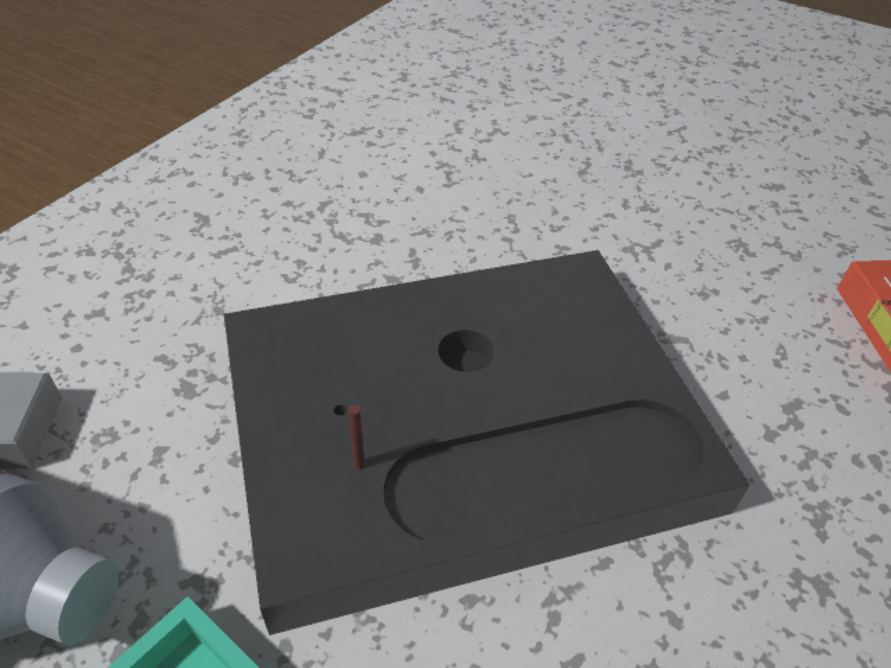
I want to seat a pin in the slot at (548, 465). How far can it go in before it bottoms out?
approx. 0.006m
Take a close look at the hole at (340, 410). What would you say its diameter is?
approx. 0.006m
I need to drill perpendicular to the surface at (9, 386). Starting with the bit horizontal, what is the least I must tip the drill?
approx. 90°
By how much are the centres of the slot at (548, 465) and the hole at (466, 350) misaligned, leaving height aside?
approx. 0.072m
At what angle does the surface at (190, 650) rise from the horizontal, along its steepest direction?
approx. 0°
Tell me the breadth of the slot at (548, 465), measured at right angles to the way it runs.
approx. 0.046m
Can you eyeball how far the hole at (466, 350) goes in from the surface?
approx. 0.015m
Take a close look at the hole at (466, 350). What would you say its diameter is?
approx. 0.027m
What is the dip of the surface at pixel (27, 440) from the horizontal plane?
approx. 89°
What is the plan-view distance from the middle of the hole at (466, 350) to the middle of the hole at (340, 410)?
approx. 0.068m
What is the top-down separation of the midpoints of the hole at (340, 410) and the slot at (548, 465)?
approx. 0.094m
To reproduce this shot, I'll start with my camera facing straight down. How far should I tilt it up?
approx. 43°
